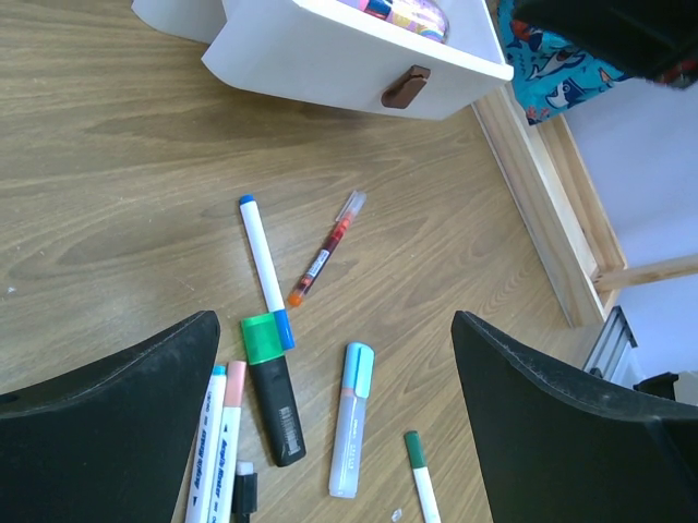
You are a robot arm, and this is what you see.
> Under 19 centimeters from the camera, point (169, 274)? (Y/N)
N
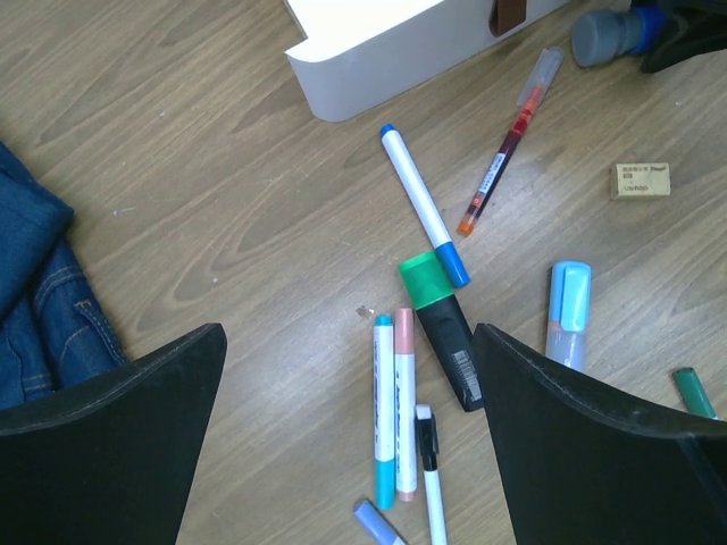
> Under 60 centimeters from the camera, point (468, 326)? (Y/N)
Y
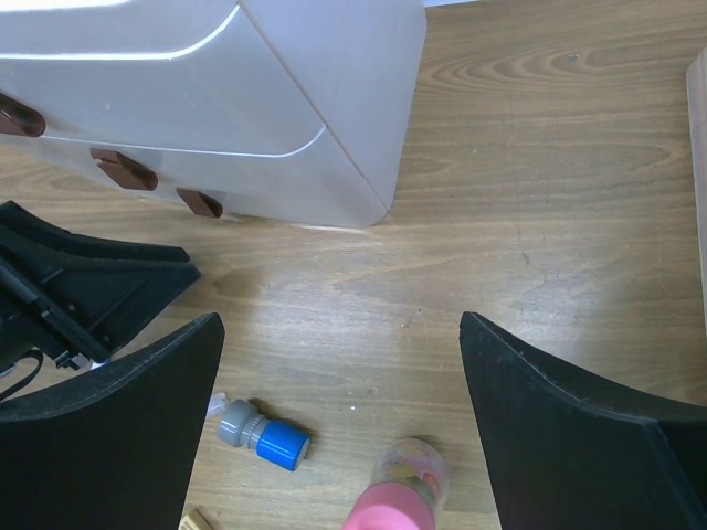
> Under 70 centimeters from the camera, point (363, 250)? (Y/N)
Y
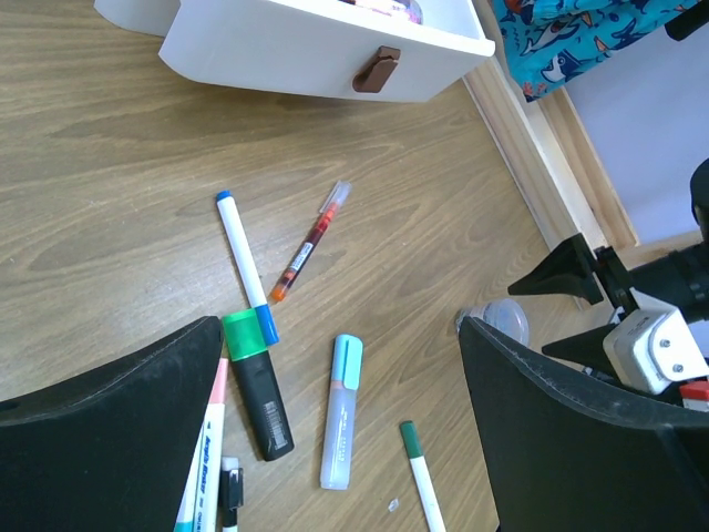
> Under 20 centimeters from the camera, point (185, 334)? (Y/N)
Y
